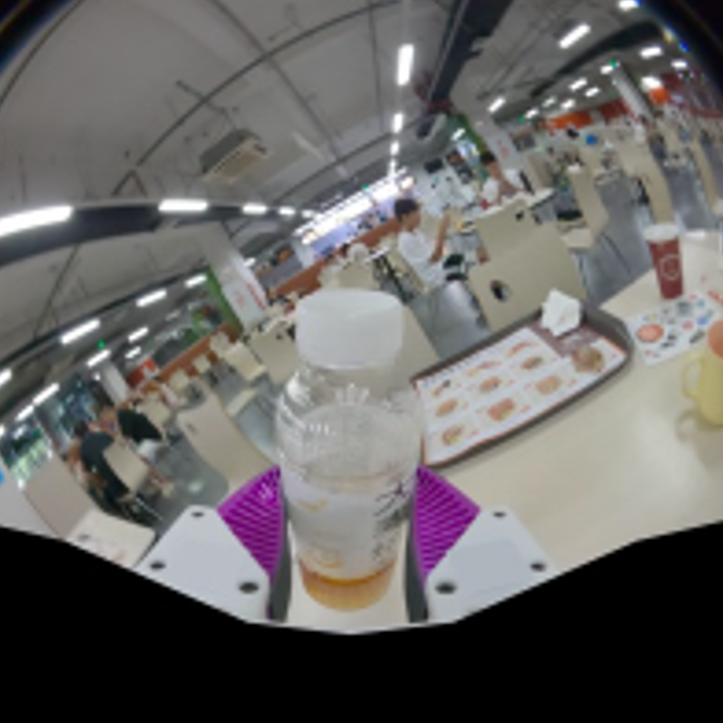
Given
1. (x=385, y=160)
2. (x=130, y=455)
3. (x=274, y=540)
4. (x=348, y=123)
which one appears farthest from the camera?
(x=385, y=160)

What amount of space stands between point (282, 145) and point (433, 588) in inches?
256.09

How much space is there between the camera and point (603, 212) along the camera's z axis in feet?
4.822

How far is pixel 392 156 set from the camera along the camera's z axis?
6.879m

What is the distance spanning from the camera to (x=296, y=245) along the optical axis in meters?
7.467

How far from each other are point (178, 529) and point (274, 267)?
812.6cm

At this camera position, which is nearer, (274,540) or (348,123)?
(274,540)

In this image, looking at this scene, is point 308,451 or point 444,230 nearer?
point 308,451

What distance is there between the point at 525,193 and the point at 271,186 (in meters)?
5.947

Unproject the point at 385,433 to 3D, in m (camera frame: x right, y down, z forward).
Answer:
(0.007, 0.022, 0.097)

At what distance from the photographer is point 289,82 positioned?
310.9cm

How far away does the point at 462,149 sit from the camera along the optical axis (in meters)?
6.111

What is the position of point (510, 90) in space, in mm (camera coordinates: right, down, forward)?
(3630, -6257, 4791)

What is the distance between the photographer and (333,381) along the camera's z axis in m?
0.097

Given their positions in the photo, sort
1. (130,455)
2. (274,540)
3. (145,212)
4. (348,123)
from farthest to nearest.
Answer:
(348,123) → (145,212) → (130,455) → (274,540)

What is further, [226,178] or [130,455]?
[226,178]

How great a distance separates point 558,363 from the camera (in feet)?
1.518

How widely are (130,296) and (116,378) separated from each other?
201.7 centimetres

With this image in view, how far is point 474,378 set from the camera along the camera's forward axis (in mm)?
583

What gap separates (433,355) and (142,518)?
11.346ft

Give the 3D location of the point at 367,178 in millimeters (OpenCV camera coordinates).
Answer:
(169, -4549, 7159)

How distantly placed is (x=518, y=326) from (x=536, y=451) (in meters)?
0.342

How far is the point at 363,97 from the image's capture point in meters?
4.428
